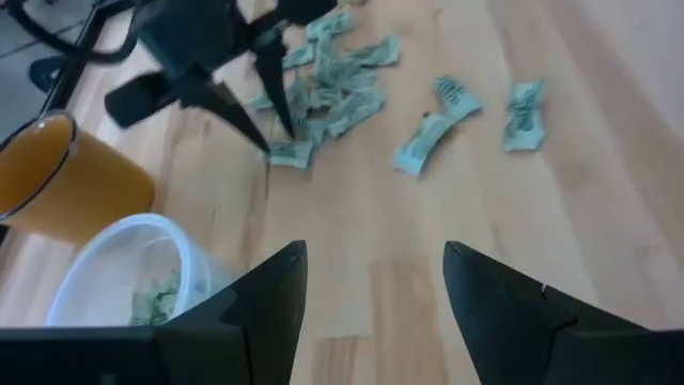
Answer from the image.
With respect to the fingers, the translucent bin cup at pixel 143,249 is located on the left.
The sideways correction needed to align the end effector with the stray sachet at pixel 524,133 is 4.7 in right.
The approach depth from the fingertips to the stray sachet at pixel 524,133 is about 6.1 in.
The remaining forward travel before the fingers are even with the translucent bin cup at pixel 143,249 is 4.5 in.
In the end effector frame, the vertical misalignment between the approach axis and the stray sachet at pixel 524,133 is 0.5 in up.
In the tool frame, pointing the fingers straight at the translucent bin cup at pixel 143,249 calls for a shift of 5.9 in left and 2.4 in down.
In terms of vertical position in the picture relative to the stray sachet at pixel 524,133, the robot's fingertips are further down.
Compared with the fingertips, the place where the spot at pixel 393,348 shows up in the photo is lower.
